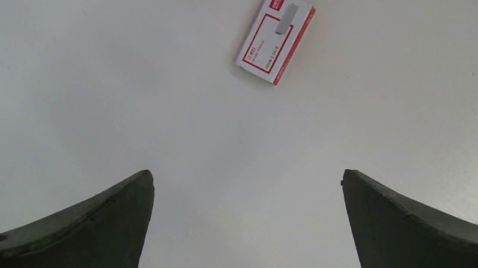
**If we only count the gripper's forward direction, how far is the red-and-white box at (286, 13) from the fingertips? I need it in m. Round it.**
Approx. 0.16 m.

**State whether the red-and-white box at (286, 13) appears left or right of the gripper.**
Pretty sure it's right.

